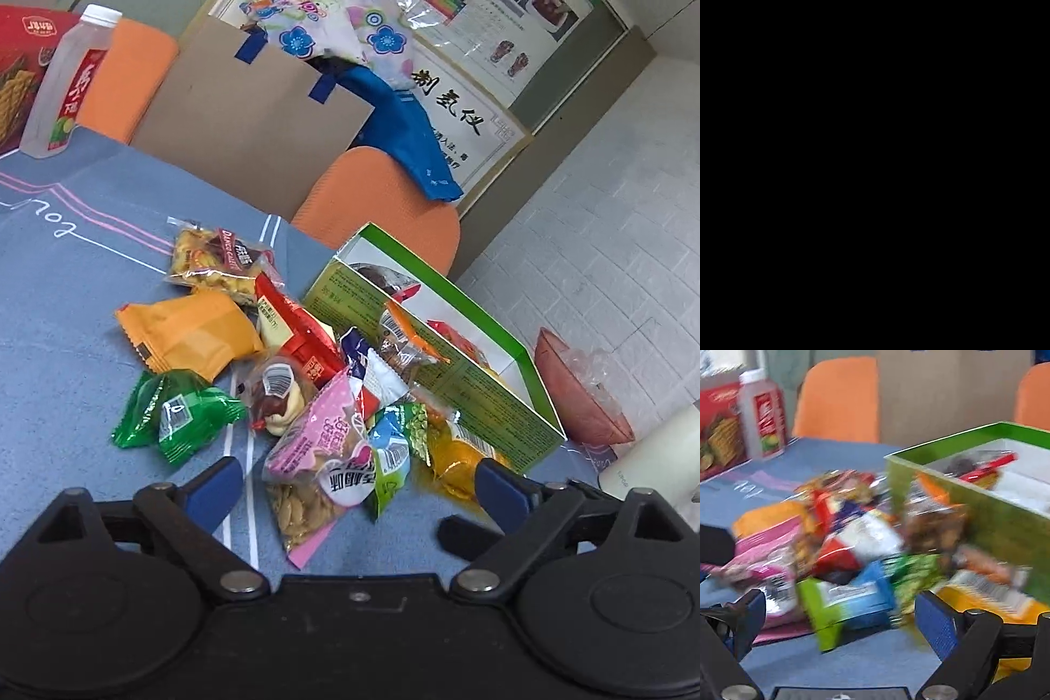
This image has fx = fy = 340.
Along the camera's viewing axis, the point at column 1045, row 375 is 597 mm out.
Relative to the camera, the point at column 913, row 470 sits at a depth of 291 mm.
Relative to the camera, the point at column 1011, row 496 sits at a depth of 376 mm.
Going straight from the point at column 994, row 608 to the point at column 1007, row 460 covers 181 mm.
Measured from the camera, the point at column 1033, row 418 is 628 mm away.
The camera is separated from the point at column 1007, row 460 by 312 mm.
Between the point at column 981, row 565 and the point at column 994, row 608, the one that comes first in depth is the point at column 994, row 608.
